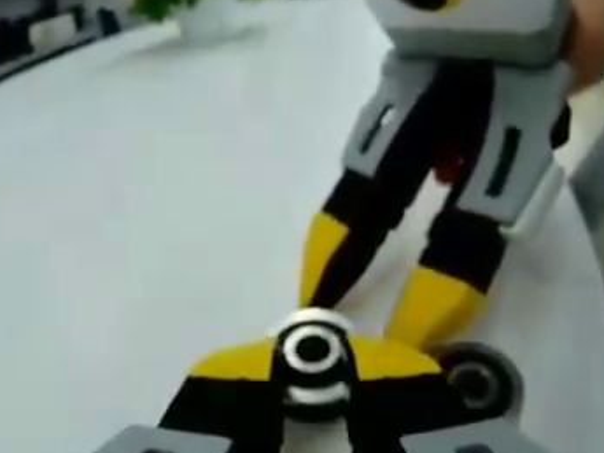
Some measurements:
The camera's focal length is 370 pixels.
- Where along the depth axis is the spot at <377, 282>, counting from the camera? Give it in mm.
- 178 millimetres from the camera.
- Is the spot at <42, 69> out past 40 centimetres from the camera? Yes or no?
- yes
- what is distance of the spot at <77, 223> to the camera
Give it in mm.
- The spot at <77, 223> sits about 226 millimetres away.
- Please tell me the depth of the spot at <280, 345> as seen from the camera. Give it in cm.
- 13 centimetres, roughly.
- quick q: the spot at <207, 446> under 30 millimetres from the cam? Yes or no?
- no
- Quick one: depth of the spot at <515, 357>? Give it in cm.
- Looks like 13 centimetres.
